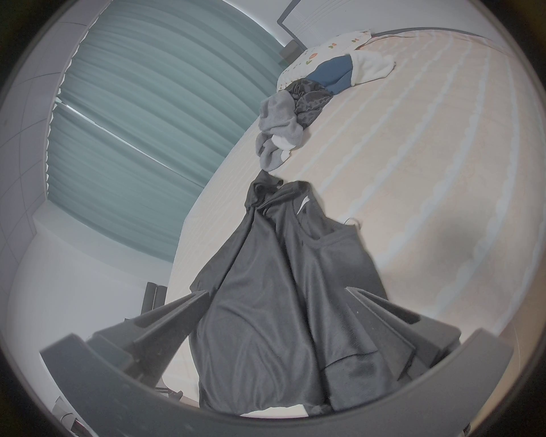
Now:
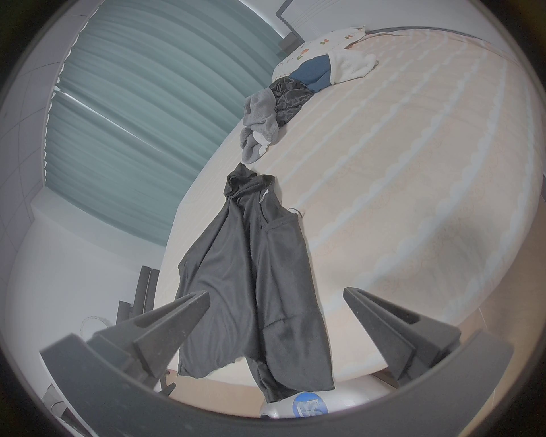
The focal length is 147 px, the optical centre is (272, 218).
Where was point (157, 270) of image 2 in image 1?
[164, 287]
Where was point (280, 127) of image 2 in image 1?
[303, 130]
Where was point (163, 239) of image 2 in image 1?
[170, 255]
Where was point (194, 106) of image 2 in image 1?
[198, 117]
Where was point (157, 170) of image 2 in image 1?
[162, 184]
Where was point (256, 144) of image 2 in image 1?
[275, 149]
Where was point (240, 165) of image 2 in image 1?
[262, 171]
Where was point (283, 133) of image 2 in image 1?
[308, 136]
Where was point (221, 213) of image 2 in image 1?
[242, 227]
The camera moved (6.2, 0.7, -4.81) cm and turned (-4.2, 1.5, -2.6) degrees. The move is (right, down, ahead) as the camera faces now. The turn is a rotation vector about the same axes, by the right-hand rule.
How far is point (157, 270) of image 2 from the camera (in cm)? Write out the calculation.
In image 1: (164, 287)
Lens distortion: too large to triangulate
Estimated depth: about 197.0 cm
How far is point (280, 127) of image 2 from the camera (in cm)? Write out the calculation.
In image 1: (303, 130)
Lens distortion: too large to triangulate
Estimated depth: about 42.9 cm
